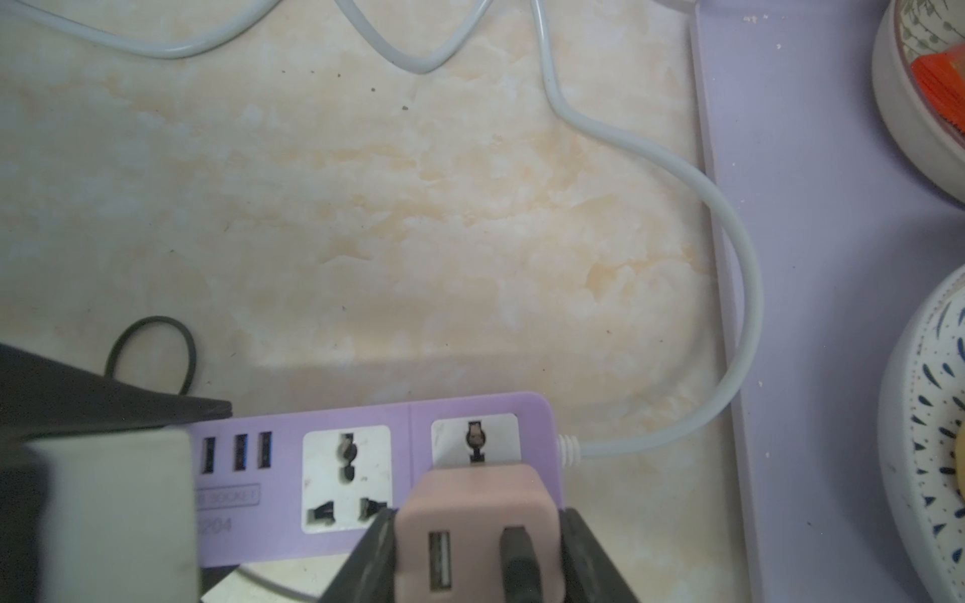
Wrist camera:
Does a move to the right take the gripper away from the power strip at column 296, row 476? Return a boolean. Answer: True
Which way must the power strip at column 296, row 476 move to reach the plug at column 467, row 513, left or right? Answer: right
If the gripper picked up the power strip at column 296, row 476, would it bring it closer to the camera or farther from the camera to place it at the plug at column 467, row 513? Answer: closer
